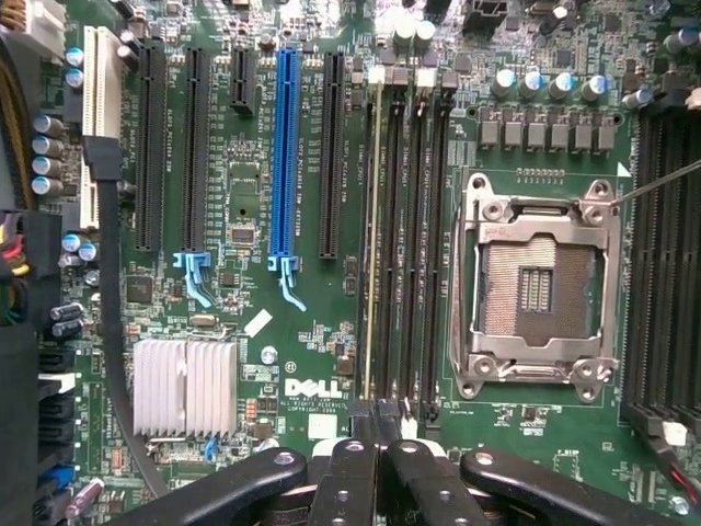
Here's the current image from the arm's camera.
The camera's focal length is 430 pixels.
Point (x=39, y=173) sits 19 cm from the camera.
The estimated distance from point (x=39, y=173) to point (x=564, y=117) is 24 cm.
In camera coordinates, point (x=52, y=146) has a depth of 19 cm.
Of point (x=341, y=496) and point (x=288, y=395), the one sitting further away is point (x=288, y=395).
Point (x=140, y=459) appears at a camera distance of 20 cm.
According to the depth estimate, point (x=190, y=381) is 19 cm from the camera.
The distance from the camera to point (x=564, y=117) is 20 cm.
